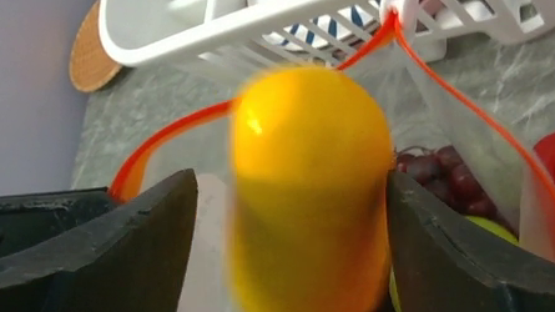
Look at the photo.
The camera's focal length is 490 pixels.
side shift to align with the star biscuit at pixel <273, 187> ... no star biscuit visible
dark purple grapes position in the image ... <434, 172>
